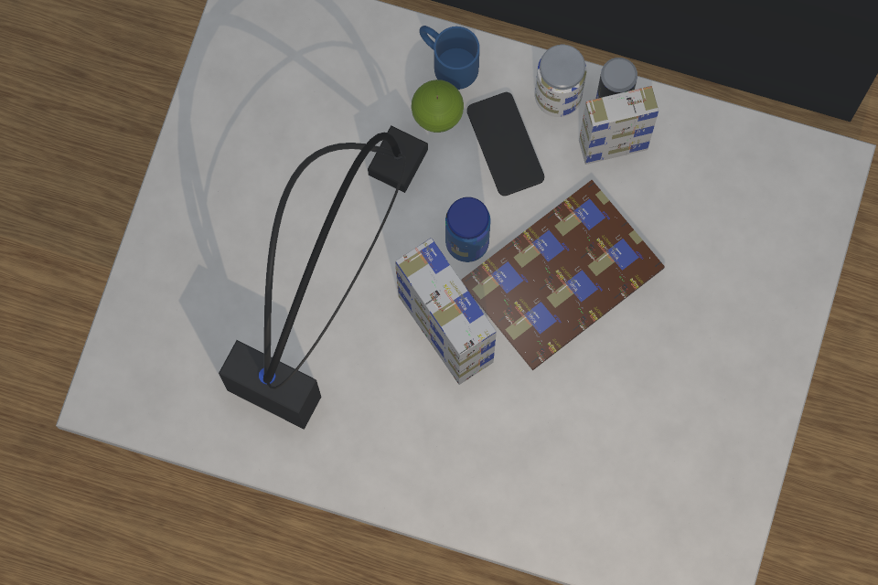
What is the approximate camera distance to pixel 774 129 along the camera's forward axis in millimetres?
3328

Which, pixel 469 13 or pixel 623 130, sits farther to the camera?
pixel 469 13

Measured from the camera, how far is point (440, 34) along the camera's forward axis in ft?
10.729

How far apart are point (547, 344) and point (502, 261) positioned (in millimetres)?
140

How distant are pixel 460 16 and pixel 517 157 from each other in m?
0.831

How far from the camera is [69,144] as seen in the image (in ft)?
13.202

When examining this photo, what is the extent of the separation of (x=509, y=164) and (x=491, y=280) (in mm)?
181

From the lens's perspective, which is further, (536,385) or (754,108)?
(754,108)

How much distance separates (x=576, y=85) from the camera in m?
3.219

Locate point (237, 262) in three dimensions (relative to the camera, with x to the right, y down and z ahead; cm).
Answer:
(-29.7, -4.4, 328.2)

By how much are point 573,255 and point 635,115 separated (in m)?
0.248

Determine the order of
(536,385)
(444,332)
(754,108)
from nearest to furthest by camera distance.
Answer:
1. (444,332)
2. (536,385)
3. (754,108)

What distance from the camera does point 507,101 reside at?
131.15 inches

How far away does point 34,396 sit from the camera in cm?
391.4

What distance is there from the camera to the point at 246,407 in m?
3.231

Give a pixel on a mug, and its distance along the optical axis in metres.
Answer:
(454, 55), 3.353 metres

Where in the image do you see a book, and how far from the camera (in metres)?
(562,274), 3.263 metres

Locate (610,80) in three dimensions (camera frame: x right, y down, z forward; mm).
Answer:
(247, -305, 3206)

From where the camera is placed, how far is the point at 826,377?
3.916 metres
